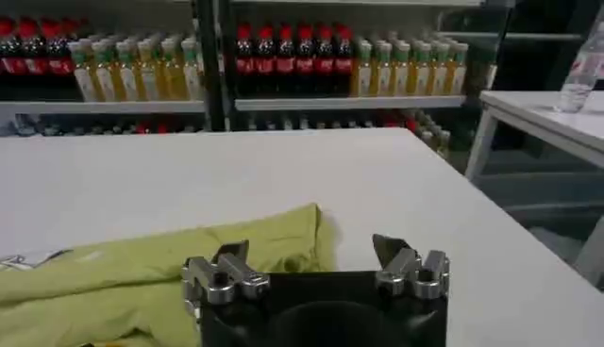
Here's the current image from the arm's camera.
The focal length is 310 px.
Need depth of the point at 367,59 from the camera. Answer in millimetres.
It's 1139 mm away.
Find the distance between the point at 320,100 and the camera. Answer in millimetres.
I'd say 1163 mm.
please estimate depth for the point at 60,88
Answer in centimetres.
I'd estimate 109 cm.
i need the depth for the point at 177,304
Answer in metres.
The depth is 0.29 m.
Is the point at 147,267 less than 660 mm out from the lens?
yes
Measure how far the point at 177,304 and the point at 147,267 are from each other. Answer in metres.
approx 0.06 m
